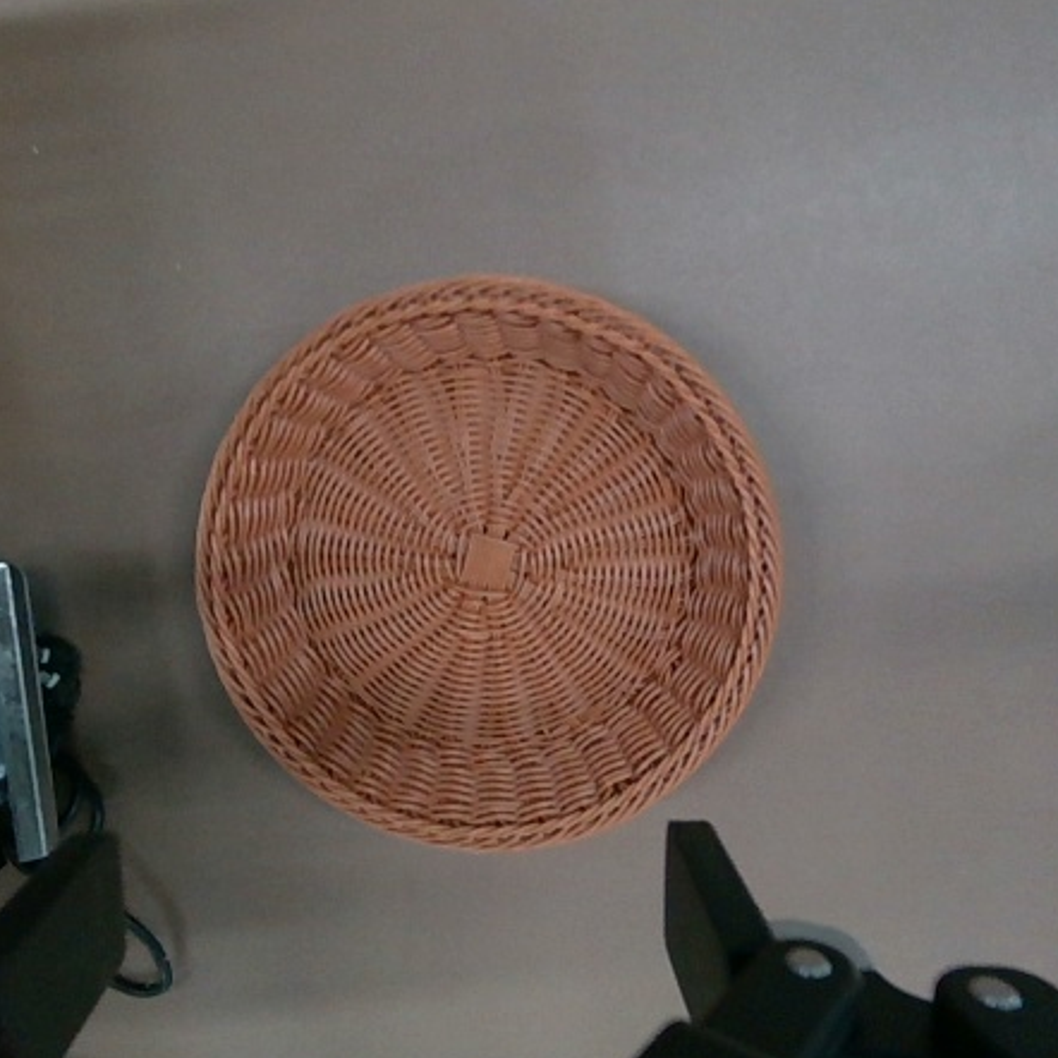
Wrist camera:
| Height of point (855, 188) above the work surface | 0.0 inches. |
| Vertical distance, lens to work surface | 20.0 inches. |
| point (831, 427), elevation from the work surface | 0.0 inches. |
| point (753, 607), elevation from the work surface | 2.2 inches. |
